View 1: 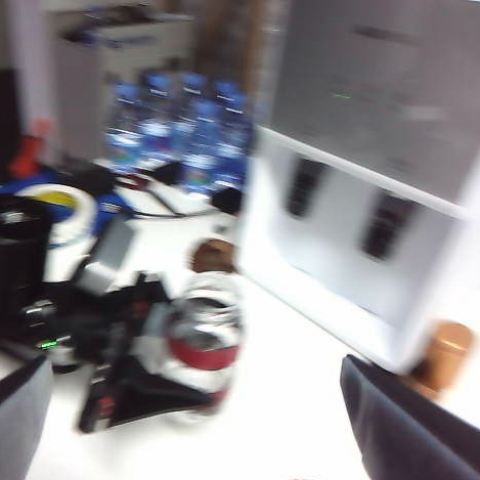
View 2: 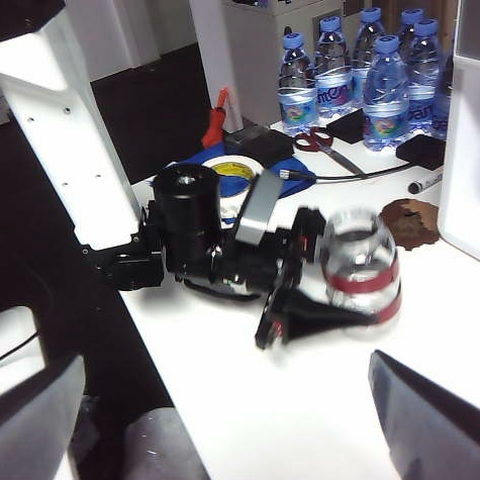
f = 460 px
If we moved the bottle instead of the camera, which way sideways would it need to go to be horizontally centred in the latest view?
left

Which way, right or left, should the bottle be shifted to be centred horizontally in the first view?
right

